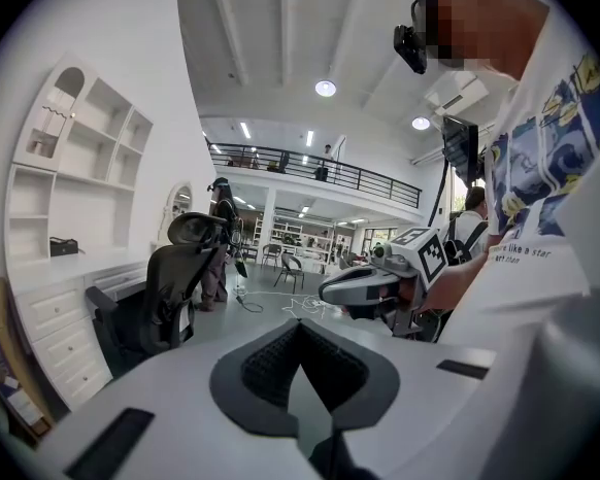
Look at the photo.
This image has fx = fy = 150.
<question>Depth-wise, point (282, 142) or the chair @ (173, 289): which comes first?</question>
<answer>The chair @ (173, 289)</answer>
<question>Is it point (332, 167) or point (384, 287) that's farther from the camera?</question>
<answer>Point (332, 167)</answer>
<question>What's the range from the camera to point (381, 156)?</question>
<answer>Roughly 5.04 m</answer>
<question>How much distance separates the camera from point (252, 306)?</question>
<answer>Roughly 2.09 m</answer>
